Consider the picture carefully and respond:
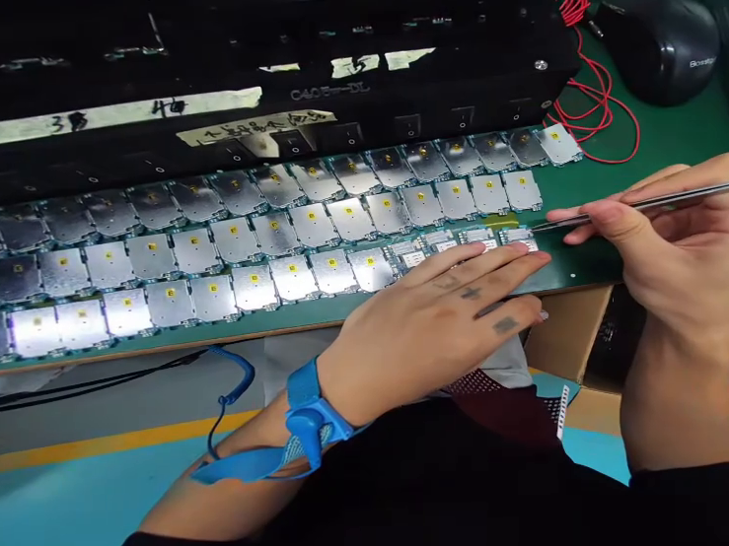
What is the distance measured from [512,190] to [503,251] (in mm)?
58

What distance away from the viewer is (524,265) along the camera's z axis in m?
0.16

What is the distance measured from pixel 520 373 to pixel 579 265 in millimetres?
243

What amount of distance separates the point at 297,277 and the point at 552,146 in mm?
199

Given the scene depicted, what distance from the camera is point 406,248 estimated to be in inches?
7.59

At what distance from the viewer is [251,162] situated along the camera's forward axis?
0.21 meters

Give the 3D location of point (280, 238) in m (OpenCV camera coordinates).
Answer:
(-0.046, -0.027, 0.207)

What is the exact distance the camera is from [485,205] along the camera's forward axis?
18.6cm

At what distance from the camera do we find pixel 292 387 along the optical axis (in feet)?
0.60

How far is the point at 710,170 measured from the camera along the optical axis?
9.5 centimetres

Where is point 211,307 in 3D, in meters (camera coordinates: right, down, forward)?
(-0.082, 0.027, 0.208)

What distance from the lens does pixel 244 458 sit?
0.615 ft

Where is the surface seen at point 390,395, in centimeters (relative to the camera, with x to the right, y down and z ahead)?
(1.4, 8.2, 15.6)

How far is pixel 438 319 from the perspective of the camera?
0.14 m

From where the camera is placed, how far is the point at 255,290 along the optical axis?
20.5cm
